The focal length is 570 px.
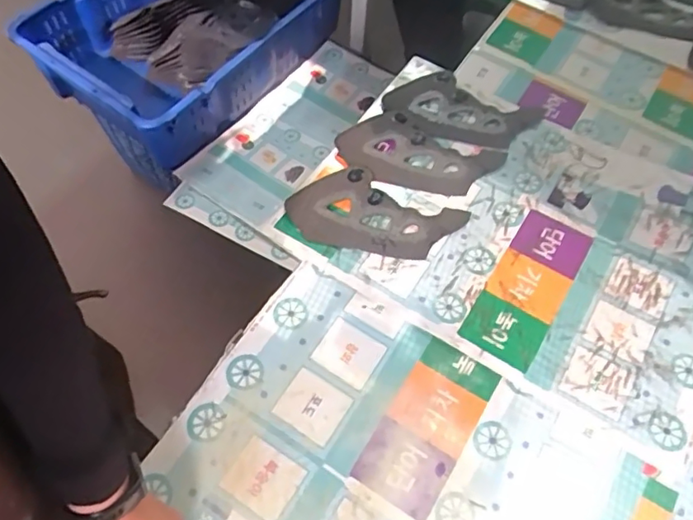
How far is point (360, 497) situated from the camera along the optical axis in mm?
575

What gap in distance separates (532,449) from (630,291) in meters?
0.245

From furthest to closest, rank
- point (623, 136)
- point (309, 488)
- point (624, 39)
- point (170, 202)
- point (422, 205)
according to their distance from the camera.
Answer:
1. point (170, 202)
2. point (624, 39)
3. point (623, 136)
4. point (422, 205)
5. point (309, 488)

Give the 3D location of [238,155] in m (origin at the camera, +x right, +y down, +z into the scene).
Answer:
(-0.240, -0.230, 1.268)

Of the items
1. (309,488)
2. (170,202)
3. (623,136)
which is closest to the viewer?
(309,488)

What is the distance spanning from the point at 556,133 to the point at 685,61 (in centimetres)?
31.5

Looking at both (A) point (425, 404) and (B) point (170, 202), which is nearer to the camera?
(A) point (425, 404)

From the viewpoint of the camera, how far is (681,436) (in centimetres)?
61.6

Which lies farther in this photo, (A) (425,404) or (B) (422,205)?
(B) (422,205)

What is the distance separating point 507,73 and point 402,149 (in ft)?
0.833

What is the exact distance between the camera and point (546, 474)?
0.598 metres

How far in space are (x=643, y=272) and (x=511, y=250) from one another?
0.167 metres

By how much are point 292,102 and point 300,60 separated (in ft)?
0.363

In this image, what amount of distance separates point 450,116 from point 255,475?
0.558 metres

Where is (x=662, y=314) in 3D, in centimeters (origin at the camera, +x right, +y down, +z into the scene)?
(38.1, 6.6, 69.2)

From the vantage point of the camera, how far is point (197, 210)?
118.5cm

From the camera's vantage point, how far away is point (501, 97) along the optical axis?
2.879ft

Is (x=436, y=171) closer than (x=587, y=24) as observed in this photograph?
Yes

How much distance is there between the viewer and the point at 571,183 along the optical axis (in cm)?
79.5

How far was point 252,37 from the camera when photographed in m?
1.231

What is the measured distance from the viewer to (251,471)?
1.905ft

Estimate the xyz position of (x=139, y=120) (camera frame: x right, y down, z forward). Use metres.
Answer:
(-0.398, -0.268, 1.106)

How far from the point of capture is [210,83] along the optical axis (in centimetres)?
119.1
